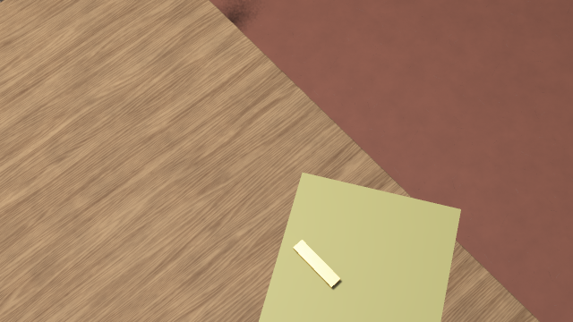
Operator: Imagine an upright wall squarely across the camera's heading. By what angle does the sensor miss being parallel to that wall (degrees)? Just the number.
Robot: 64
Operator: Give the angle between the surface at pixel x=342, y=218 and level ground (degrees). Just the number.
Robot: 0
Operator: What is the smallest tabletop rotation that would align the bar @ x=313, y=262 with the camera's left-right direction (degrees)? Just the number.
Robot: 48
